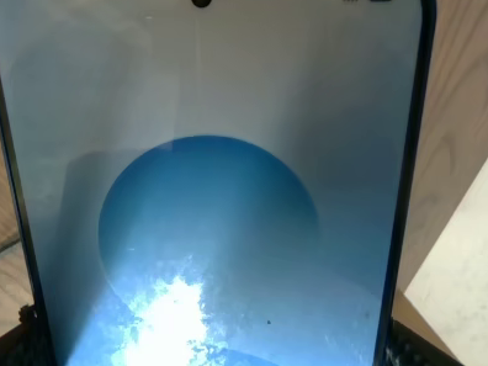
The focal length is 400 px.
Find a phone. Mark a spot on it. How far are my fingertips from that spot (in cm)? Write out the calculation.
Where the fingertips would meet: at (212, 343), depth ≈ 9.5 cm
Phone: at (208, 101), depth ≈ 7.0 cm
Forward = object depth - fingertip depth = 7.0 - 9.5 = -2.5 cm
Right of the fingertips ≈ 0.0 cm
Down from the fingertips ≈ -5.1 cm
Straight-line distance = sqrt(forward^2 + right^2 + down^2) = sqrt((-2.5)^2 + 0.0^2 + (-5.1)^2) = 5.7 cm
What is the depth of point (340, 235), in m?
0.078
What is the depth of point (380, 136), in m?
0.071
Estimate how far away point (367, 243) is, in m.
0.078
